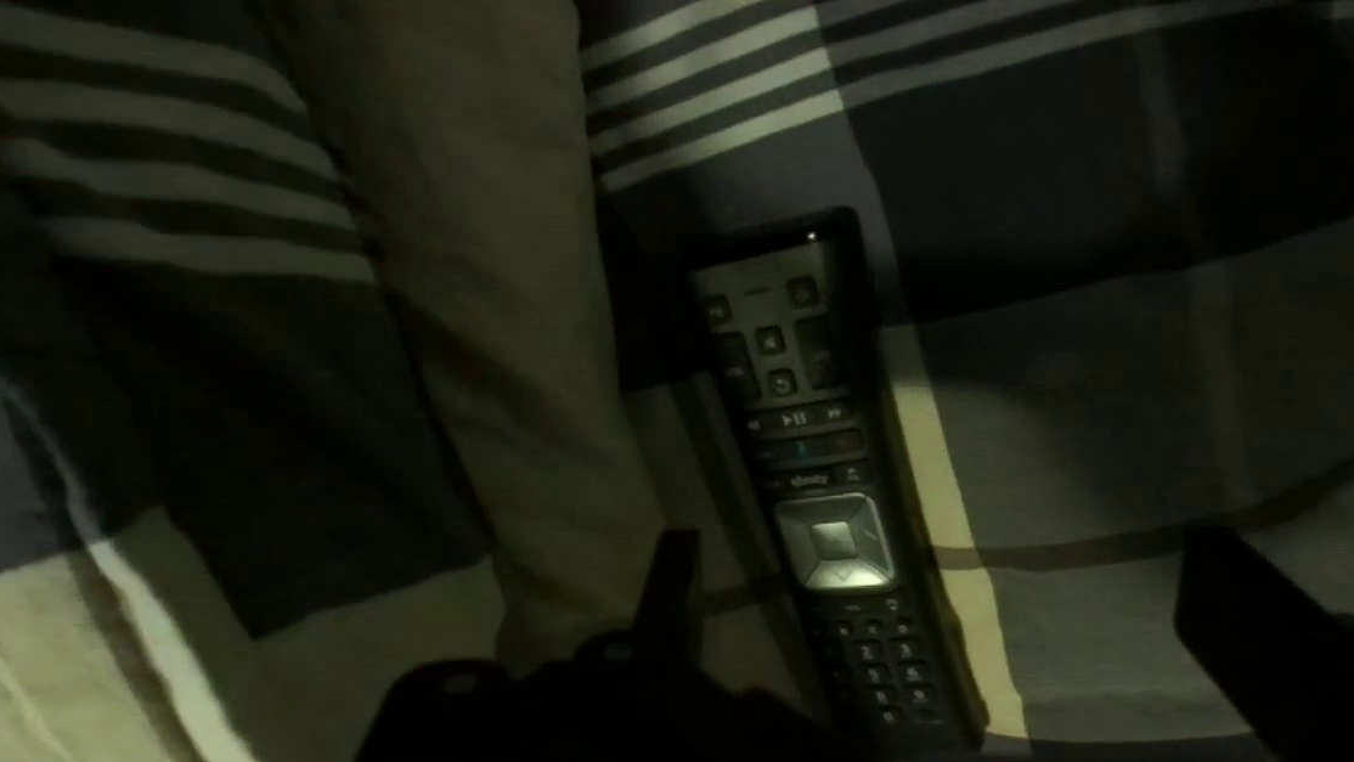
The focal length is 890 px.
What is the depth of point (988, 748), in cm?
31.2
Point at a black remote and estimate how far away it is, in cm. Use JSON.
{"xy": [780, 281], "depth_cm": 24.4}
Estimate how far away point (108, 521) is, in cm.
12.0
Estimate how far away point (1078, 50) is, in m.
0.217
